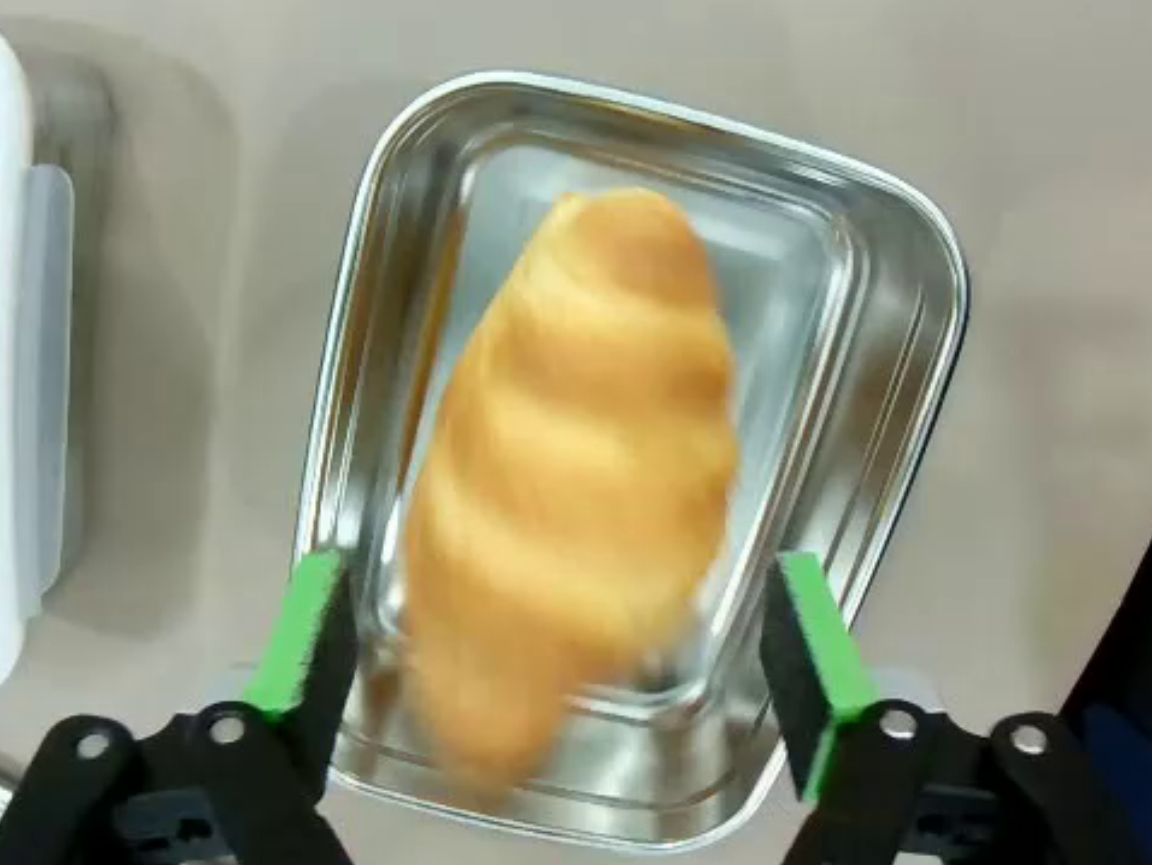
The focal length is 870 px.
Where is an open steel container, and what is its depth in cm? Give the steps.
Pixel: (878, 377)
Endpoints: (313, 396), (886, 549)
Size in pixels = sqrt((886 - 313)**2 + (549 - 396)**2) = 593 px
True size ~ 12.9 cm
Depth = focal length * true size / size in pixels = 870 * 12.9 / 593 = 18.9 cm
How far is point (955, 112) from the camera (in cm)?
21.0
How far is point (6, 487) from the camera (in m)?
0.18
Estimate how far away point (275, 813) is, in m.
0.08
